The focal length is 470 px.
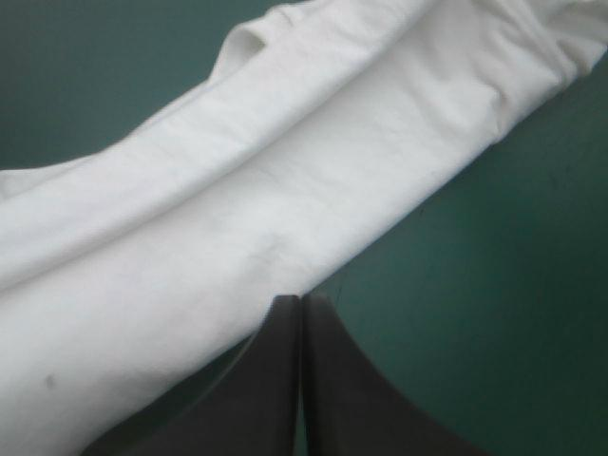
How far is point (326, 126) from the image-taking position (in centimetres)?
25.8

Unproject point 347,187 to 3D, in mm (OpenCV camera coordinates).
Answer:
(25, -9, 250)

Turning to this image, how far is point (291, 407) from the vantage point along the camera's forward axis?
7.7 centimetres

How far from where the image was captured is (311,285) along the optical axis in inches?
9.26

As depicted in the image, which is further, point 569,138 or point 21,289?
point 569,138

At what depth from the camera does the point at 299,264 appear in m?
0.237

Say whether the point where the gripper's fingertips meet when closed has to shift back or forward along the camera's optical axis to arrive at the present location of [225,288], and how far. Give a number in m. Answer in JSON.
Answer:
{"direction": "forward", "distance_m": 0.109}

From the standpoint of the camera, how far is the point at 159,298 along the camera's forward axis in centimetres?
22.3

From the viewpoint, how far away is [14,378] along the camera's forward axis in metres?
0.199

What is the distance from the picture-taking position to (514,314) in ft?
0.808

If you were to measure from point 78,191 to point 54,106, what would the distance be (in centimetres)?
5.6

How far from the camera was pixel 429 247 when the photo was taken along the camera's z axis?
0.818 feet

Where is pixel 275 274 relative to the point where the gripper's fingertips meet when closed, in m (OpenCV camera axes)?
(-0.014, 0.003, 0.114)

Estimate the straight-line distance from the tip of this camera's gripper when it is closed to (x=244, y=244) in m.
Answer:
0.120

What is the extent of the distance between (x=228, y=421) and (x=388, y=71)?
23.5 cm

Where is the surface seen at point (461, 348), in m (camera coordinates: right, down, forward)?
(0.081, 0.073, 0.239)

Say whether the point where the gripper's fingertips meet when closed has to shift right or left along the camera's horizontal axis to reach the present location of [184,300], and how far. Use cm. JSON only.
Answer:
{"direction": "left", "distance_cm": 5.7}

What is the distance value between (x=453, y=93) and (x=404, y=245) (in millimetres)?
95

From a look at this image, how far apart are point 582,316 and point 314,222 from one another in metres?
0.151

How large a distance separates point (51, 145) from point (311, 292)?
150mm

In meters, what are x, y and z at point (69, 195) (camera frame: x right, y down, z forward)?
(-0.107, -0.004, 0.220)

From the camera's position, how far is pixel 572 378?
0.243m

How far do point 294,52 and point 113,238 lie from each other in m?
0.126
